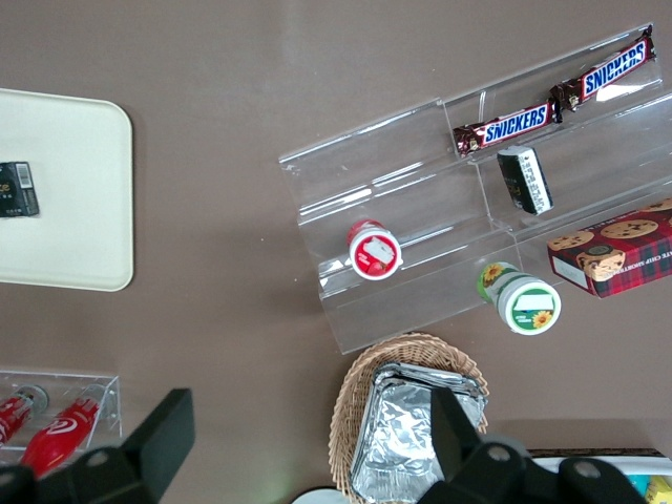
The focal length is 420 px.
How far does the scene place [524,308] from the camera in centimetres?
36.8

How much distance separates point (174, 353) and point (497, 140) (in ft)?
1.77

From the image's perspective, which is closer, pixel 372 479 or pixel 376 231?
pixel 376 231

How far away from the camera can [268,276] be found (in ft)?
1.98

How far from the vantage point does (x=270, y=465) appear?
2.217ft

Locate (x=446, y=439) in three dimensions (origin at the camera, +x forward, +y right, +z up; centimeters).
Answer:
(11.9, 3.0, -5.4)

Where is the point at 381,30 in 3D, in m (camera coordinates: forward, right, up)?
(0.527, 0.049, 0.275)

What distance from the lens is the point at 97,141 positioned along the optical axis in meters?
0.56

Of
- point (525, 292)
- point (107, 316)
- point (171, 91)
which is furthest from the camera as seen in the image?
point (107, 316)

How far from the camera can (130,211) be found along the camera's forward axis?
57.6 cm

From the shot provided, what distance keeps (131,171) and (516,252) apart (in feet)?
1.66

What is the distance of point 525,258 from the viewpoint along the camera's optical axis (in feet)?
1.63

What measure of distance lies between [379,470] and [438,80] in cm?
53.1

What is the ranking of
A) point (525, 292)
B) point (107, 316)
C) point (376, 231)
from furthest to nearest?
point (107, 316) > point (376, 231) > point (525, 292)

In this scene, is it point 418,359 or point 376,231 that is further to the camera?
point 418,359

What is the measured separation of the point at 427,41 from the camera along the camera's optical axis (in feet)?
1.75

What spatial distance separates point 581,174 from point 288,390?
52.6 cm

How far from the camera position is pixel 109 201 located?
0.57m

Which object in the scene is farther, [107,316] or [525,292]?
[107,316]

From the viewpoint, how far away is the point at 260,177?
1.865 ft

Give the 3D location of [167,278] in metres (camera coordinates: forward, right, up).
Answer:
(0.602, -0.252, -0.043)

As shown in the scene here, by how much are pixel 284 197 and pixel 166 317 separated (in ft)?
0.83

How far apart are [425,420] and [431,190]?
31.5cm
